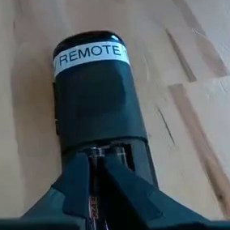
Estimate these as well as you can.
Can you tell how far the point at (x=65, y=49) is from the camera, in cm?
I'd estimate 14.4cm.
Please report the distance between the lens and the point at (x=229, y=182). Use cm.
Close to 14.5cm.
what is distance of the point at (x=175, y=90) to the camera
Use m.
Close to 0.169m.
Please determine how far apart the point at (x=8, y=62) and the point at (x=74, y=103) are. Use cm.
I'd say 6.3cm.
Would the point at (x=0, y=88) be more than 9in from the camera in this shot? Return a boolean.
False
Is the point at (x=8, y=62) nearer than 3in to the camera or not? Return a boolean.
False
